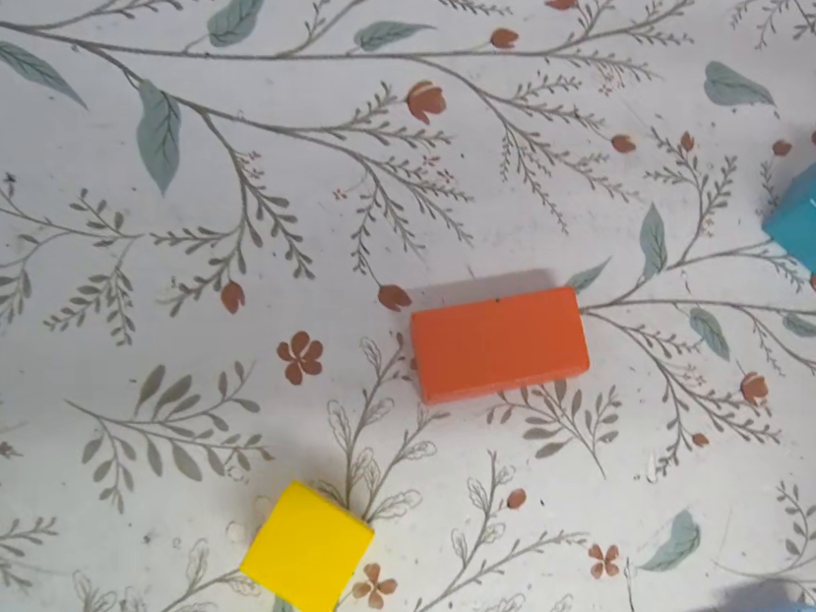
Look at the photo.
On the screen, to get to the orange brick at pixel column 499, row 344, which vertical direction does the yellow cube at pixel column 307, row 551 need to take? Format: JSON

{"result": "up"}

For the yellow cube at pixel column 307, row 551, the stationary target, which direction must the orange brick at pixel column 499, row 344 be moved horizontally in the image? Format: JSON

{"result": "left"}

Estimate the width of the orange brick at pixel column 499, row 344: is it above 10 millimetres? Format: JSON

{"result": true}

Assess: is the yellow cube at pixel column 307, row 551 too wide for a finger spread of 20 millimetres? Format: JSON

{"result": true}

